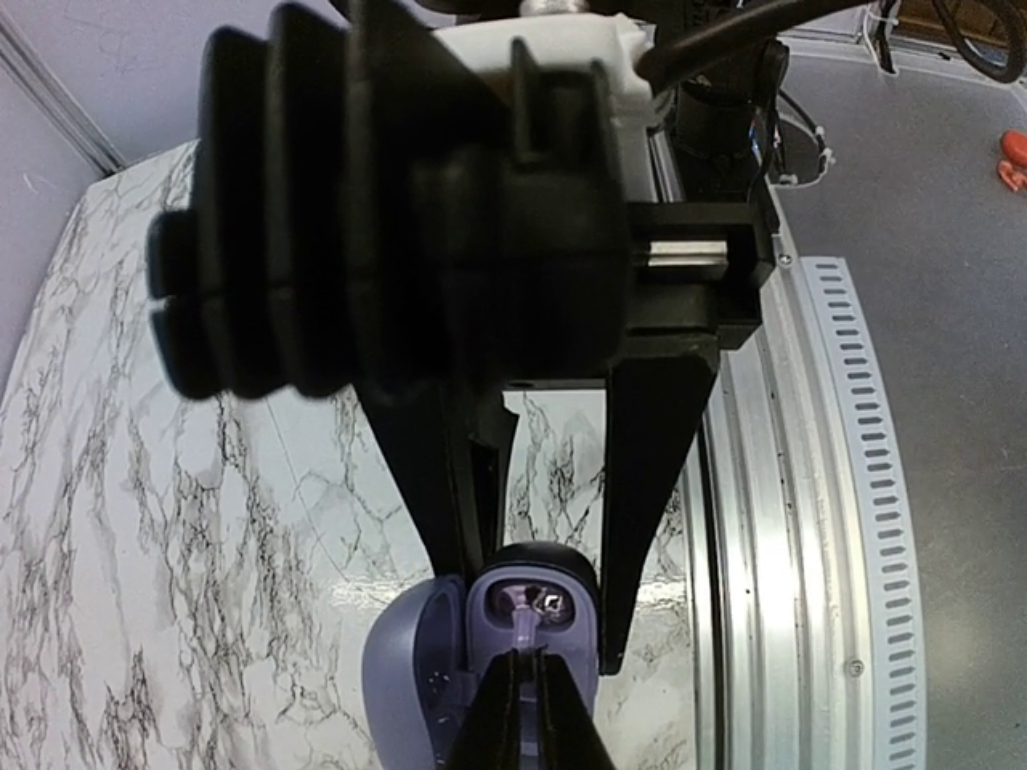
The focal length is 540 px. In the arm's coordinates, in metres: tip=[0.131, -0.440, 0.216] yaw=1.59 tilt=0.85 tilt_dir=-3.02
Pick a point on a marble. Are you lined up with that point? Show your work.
Marble: at (204, 557)
Going straight down, the gripper lands at: (575, 639)
Gap right in the picture ~ -0.255 m
Gap up in the picture ~ 0.040 m
Picture right, in the arm's axes = (cos(yaw), sin(yaw)) = (cos(1.59), sin(1.59)) = (-0.019, 1.000)
Picture up, in the arm's axes = (-sin(yaw), cos(yaw)) = (-1.000, -0.019)
Move = gap right * picture right + gap up * picture up = -0.255 * (-0.019, 1.000) + 0.040 * (-1.000, -0.019) = (-0.035, -0.256) m
Target = tip + move = (0.131, -0.440) + (-0.035, -0.256) = (0.096, -0.696) m
Length of the move = sqrt((-0.035)**2 + (-0.256)**2) = 0.258 m
Lined up (within 0.02 m)? 0.258 >= 0.02, so no
